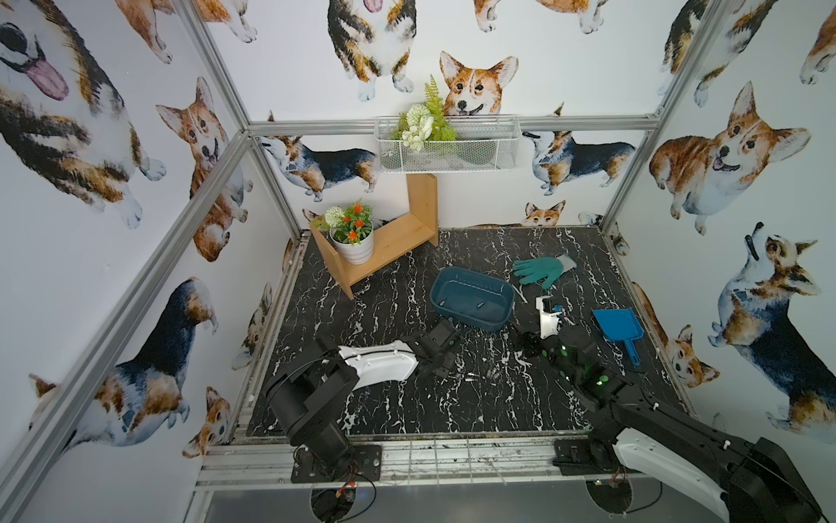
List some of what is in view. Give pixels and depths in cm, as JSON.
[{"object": "teal plastic storage box", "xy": [474, 299], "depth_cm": 105.3}, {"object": "blue plastic dustpan", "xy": [618, 324], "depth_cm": 97.8}, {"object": "white pot with flowers", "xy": [351, 230], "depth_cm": 94.1}, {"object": "green work glove", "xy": [530, 271], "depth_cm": 109.8}, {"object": "wooden shelf", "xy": [394, 239], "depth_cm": 113.8}]
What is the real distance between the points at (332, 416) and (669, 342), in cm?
96.7
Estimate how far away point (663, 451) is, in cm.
57.6
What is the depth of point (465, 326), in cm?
98.0
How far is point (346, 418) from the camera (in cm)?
82.1
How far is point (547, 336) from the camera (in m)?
0.735
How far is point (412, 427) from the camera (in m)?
0.805
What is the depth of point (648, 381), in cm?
87.3
